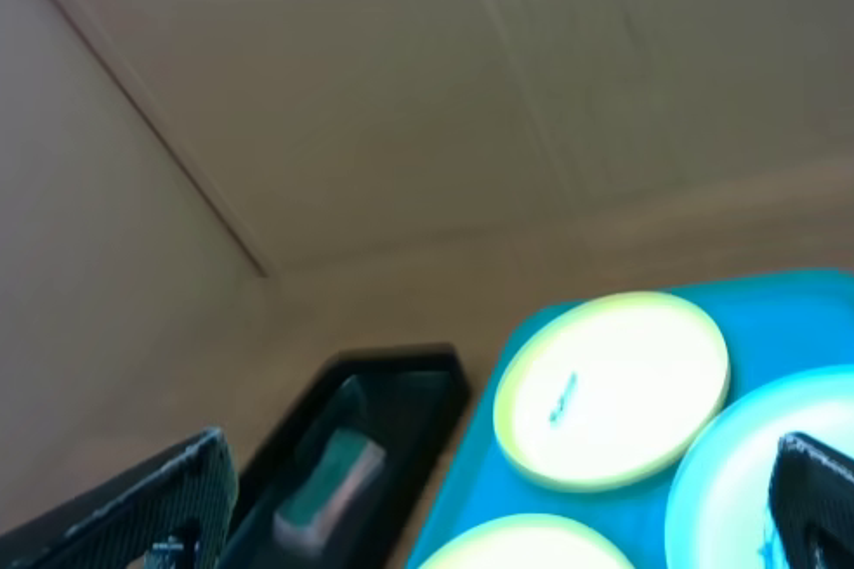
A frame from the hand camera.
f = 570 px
left or right of the jaws: the tray located at (804, 320)

right

How far ahead of the fingertips is the tray located at (804, 320), measured along the gripper's pointing direction in inches? Say it as you would aloud.

eleven inches

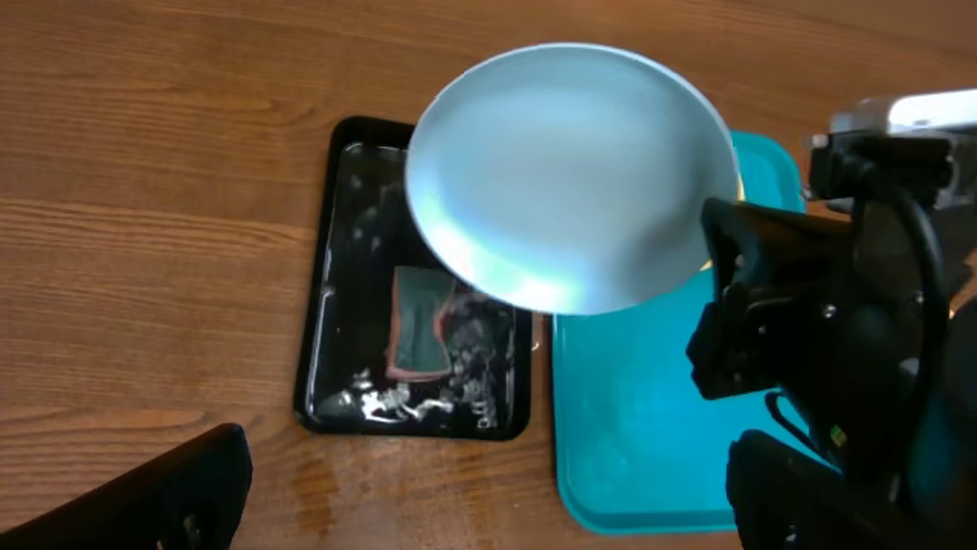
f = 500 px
left or right of the jaws: the black tray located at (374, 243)

left

How far ahead of the fingertips is the black tray, measured along the gripper's pointing direction in inches? Say it as you would aloud.

thirteen inches

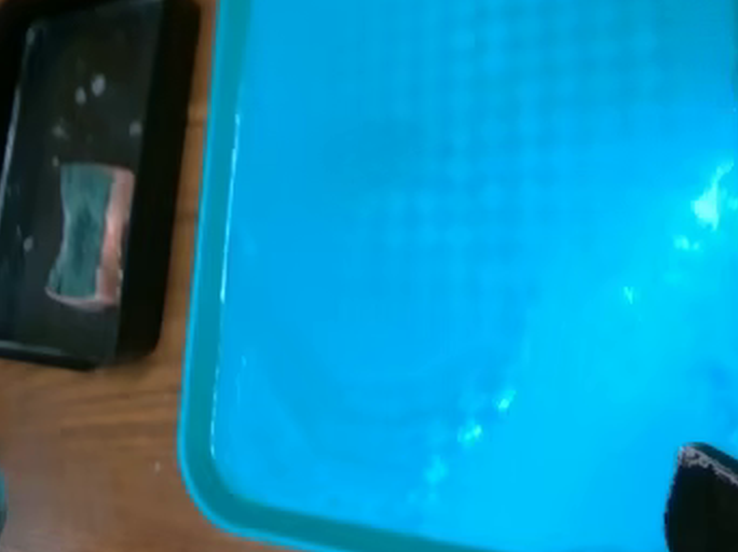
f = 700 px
left or right of the jaws: the black tray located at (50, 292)

left

How far ahead of the fingertips is the black tray, measured along the gripper's pointing direction in inches? Say it as you would aloud.

fourteen inches

